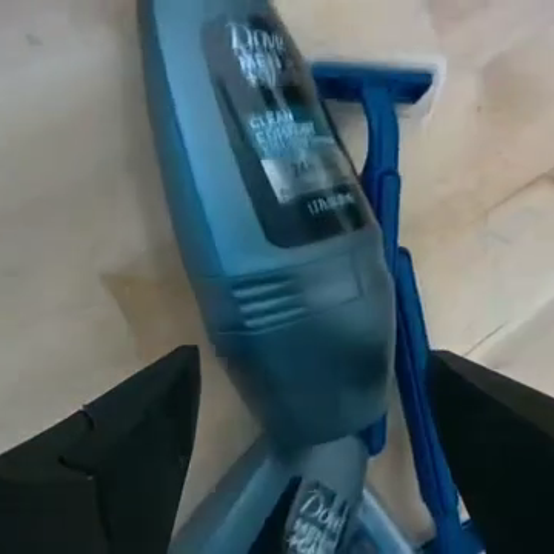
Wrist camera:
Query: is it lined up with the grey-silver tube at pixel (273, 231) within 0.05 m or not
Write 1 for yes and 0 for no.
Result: 1
